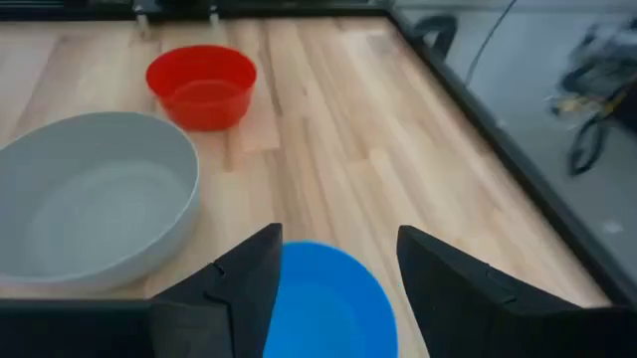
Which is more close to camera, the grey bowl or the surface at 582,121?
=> the grey bowl
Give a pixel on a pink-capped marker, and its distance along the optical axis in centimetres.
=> The camera can't see the pink-capped marker from here.
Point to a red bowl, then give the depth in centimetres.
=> 200,85, 41.0 centimeters
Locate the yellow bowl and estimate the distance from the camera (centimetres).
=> I don't see the yellow bowl anywhere in the frame.
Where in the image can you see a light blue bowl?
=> 328,308
